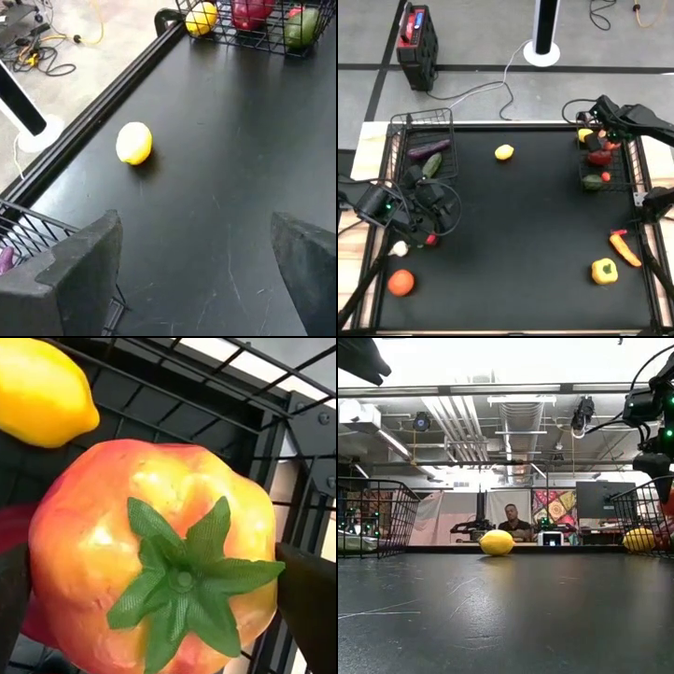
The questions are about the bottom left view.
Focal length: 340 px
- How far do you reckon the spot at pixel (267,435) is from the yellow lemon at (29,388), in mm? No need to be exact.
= 162
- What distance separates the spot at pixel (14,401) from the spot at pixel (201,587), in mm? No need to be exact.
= 130
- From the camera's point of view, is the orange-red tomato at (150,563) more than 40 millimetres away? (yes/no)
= yes
